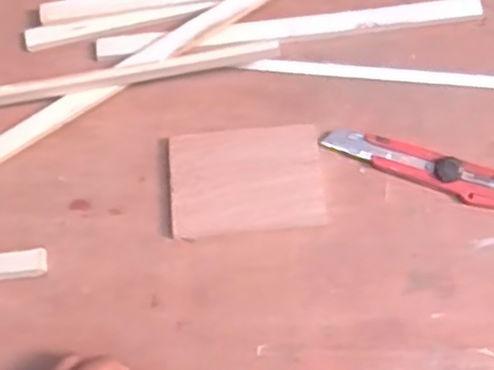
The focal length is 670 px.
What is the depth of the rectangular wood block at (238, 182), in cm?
57.3
